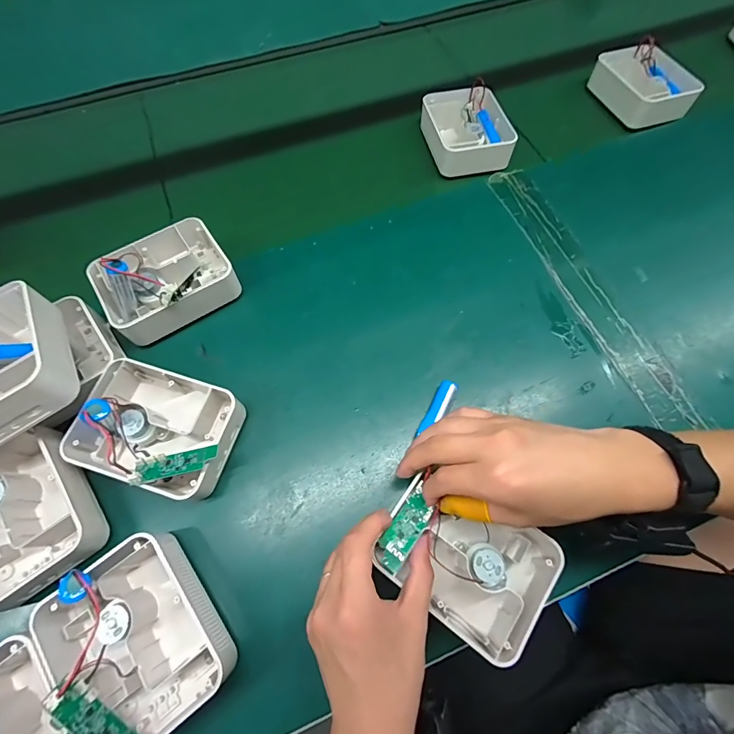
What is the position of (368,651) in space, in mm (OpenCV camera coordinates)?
(1, 177, 239)

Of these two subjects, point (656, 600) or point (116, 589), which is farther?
point (656, 600)

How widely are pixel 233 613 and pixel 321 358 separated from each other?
0.241 m

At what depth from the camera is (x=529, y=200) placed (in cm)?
48.5

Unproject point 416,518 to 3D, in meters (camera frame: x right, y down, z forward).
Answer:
(0.040, 0.122, 0.310)

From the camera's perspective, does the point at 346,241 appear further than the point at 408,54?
No

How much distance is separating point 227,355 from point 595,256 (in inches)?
17.21

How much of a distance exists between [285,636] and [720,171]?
2.312 feet

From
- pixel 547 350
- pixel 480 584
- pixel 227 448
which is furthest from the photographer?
pixel 547 350

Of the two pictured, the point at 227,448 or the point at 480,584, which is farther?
the point at 227,448

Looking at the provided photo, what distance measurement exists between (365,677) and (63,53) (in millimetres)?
975

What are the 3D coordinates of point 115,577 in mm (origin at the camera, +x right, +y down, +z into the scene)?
(-208, 174, 317)

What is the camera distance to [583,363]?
1.322 feet

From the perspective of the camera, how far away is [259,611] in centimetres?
32.1

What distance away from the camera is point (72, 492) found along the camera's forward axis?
1.055 feet

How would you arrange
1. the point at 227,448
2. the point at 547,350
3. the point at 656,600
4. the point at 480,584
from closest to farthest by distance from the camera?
the point at 480,584 → the point at 227,448 → the point at 547,350 → the point at 656,600

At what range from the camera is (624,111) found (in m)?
0.543

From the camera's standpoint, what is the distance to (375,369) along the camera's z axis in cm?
40.3

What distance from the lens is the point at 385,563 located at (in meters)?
0.293

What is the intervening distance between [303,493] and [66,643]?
202mm

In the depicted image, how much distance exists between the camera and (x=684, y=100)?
0.520 meters

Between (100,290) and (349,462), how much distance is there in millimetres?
304

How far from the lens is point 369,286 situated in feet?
1.442
